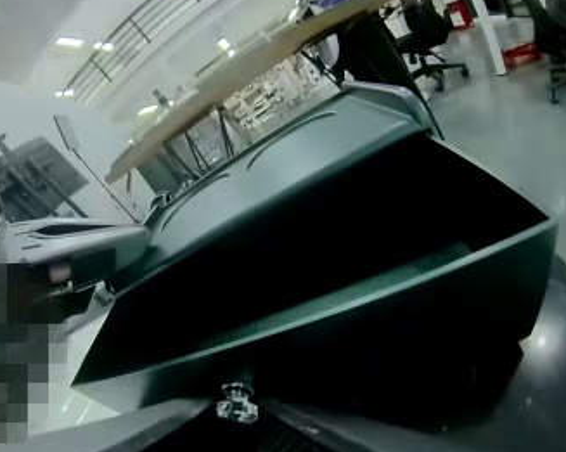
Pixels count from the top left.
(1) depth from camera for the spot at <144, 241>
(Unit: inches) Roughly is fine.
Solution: approximately 7 in
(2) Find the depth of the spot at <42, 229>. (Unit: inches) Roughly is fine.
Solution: approximately 6 in
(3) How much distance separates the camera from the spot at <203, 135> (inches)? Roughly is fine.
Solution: approximately 103 in
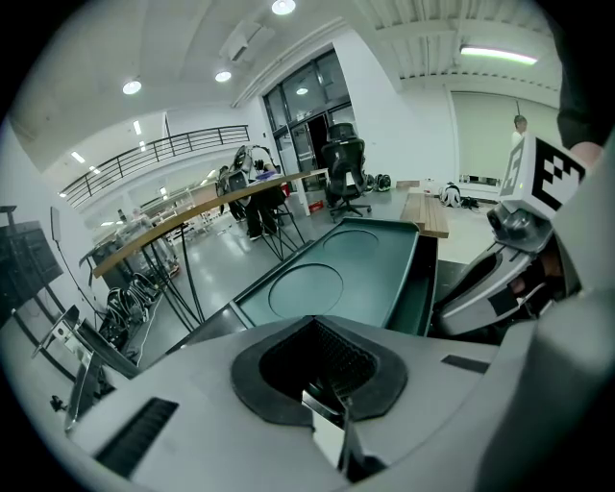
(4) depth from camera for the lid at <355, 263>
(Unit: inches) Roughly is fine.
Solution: approximately 7 in
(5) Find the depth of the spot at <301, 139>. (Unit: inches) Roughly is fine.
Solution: approximately 178 in
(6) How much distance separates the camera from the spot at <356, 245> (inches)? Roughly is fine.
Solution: approximately 8 in
